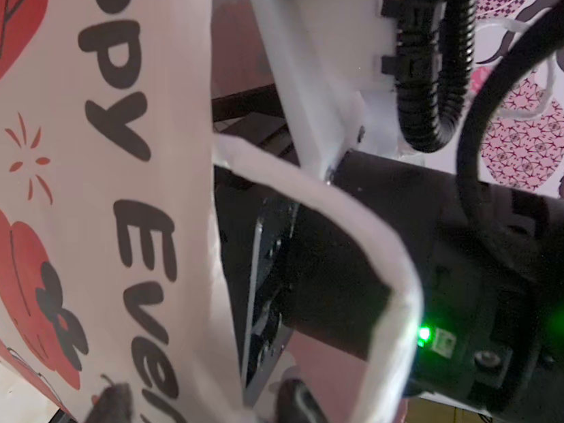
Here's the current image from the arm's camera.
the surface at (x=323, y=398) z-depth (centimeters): 18.8
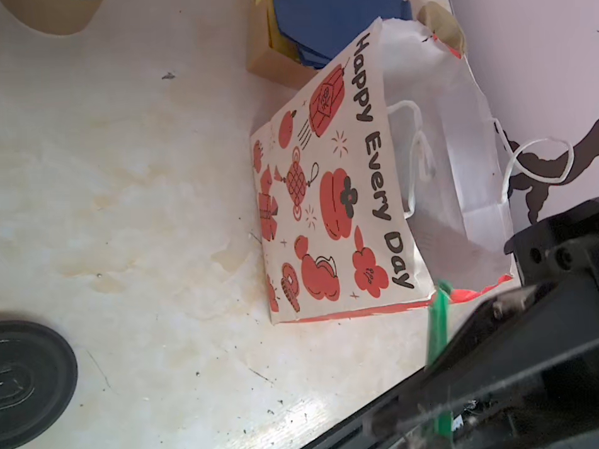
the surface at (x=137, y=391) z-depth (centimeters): 44.4
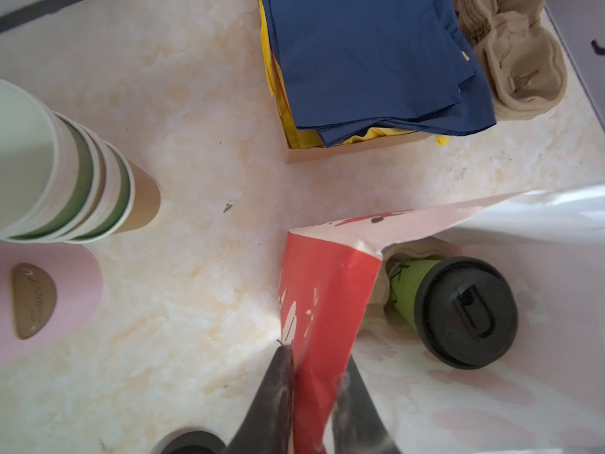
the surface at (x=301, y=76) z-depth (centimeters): 29.0
